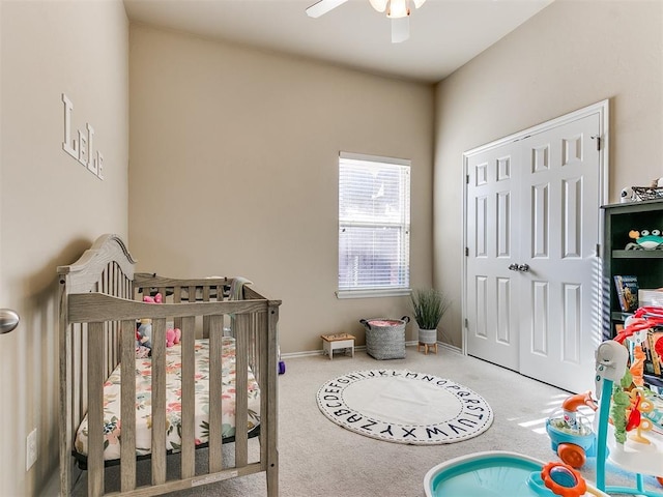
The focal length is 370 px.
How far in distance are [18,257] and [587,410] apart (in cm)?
304

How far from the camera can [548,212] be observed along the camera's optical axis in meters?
2.79

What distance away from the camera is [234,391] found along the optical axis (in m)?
1.51

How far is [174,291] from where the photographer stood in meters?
2.51

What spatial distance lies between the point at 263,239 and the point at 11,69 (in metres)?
2.36

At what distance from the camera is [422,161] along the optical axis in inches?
159

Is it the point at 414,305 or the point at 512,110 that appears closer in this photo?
the point at 512,110

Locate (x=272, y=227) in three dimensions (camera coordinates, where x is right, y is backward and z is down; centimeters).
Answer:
(-54, -340, -20)

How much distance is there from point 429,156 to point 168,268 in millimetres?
2903

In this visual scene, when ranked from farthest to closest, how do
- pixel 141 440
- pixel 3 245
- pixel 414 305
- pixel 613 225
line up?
1. pixel 414 305
2. pixel 613 225
3. pixel 141 440
4. pixel 3 245

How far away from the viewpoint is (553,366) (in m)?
2.74

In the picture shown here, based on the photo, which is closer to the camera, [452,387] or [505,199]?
[452,387]

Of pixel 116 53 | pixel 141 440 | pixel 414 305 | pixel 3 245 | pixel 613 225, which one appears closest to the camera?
pixel 3 245

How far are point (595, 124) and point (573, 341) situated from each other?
1506mm

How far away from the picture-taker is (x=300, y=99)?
350cm

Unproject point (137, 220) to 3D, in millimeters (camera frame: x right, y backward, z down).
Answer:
(-1598, -3008, -234)

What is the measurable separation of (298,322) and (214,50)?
2.57 meters

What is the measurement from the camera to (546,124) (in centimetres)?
280

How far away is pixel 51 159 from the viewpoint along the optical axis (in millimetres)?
1364

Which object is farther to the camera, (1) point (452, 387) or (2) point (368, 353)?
(2) point (368, 353)

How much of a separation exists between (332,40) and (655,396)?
3.28 meters

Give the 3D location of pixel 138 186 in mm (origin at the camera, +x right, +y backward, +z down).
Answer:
(-1587, -3004, -506)

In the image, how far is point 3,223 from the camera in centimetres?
103
